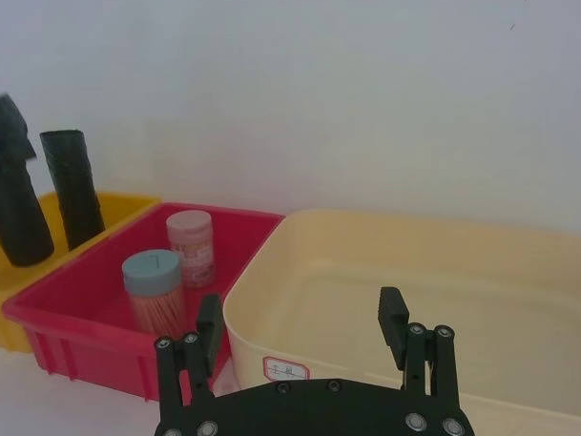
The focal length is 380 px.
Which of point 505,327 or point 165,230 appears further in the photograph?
point 165,230

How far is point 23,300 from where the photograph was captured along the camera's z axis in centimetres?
30.3

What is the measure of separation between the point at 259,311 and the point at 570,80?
0.38 metres

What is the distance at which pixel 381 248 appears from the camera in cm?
44.5

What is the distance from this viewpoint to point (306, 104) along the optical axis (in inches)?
17.73

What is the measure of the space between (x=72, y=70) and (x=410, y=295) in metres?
0.54

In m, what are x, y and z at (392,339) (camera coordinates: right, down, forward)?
(0.042, 0.050, 0.155)

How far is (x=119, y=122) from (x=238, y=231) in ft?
0.82

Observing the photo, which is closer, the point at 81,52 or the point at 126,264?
the point at 126,264

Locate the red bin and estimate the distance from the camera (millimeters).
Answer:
(76,347), 286 millimeters

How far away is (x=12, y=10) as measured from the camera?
1.685 feet

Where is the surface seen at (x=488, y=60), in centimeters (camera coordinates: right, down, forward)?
(20.1, -15.9, 37.9)

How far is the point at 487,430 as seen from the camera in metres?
0.21

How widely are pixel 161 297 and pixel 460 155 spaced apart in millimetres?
347

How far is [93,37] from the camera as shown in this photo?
19.52 inches

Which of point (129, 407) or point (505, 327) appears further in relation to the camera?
point (505, 327)

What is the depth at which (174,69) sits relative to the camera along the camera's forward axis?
0.48 m

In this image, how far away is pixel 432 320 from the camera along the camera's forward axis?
38.1 cm
